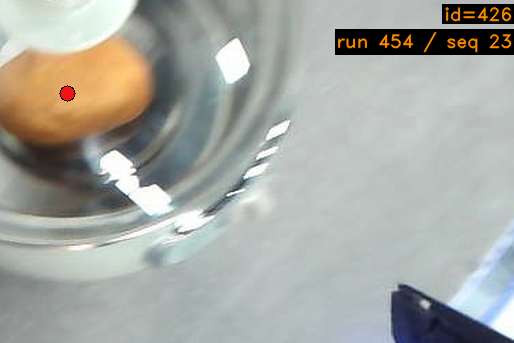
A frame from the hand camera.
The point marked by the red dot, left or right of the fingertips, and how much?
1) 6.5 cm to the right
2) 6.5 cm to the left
2
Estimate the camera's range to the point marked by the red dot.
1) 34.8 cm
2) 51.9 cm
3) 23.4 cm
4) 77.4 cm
1
